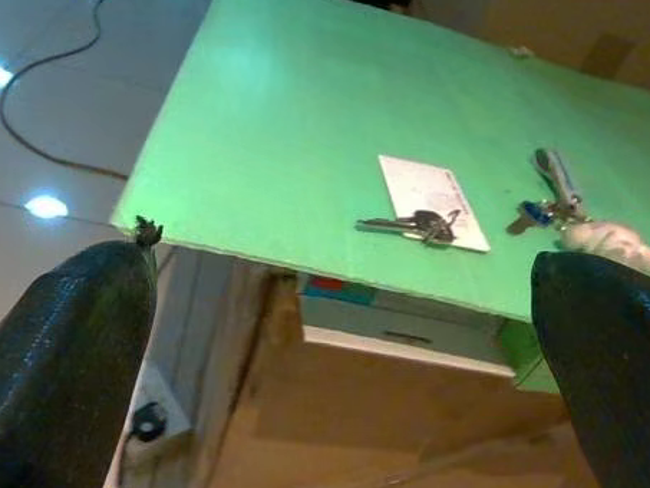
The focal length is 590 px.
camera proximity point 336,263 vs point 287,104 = point 336,263
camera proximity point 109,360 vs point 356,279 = point 109,360
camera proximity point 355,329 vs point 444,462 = point 355,329
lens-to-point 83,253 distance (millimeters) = 87
